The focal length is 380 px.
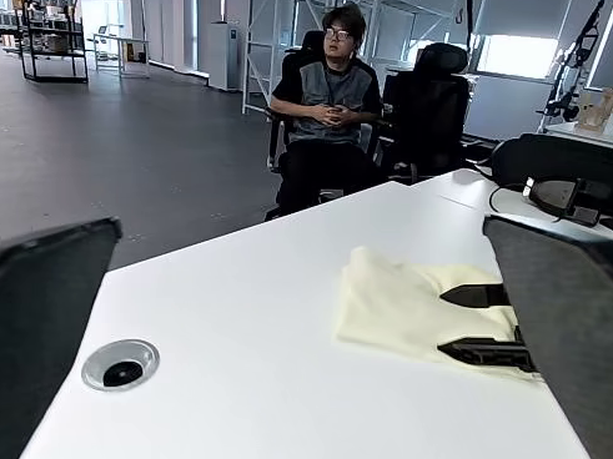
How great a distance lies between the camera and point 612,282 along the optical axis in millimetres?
55

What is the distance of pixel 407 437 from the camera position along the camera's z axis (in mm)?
307

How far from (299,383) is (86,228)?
0.300 m

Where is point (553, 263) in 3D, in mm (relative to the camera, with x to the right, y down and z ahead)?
(45, 6, 66)

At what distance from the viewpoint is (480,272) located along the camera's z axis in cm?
57.7

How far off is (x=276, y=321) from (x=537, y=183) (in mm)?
829

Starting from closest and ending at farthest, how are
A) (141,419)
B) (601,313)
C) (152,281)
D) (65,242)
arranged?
1. (601,313)
2. (65,242)
3. (141,419)
4. (152,281)

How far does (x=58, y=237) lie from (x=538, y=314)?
3.70 inches

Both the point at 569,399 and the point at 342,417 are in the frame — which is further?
the point at 342,417

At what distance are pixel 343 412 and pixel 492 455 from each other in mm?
122

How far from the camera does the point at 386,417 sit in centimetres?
32.2

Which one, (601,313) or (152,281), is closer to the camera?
(601,313)

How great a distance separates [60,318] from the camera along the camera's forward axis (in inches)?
3.00

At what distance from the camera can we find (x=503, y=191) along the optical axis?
105.9 centimetres

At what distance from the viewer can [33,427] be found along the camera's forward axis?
0.069 meters

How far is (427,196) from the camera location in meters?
0.942

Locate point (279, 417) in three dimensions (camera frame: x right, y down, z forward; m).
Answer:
(-0.022, 0.153, 0.314)
